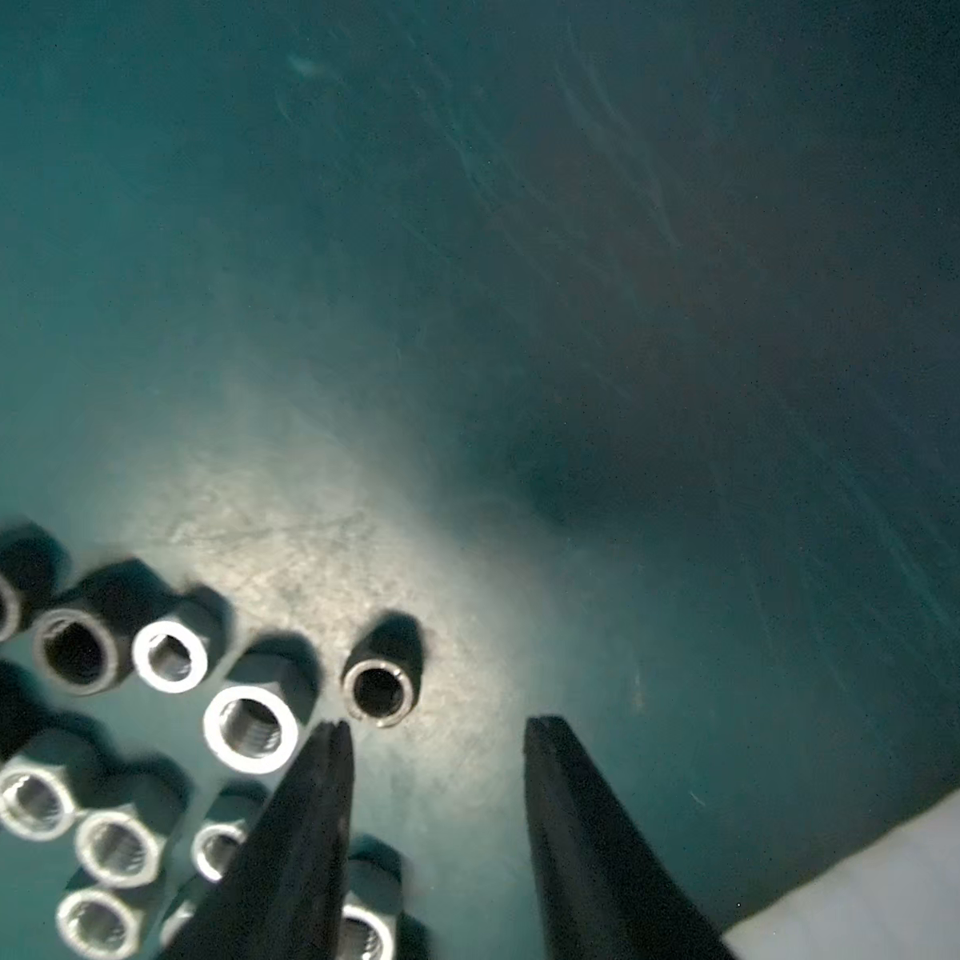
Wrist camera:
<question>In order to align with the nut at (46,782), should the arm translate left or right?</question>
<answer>For the nut at (46,782), it's left.</answer>
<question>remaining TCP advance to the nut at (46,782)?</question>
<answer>Still 0.036 metres.</answer>
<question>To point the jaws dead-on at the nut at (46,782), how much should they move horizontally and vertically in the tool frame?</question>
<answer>The gripper should go 0.111 metres left and 0.053 metres down.</answer>
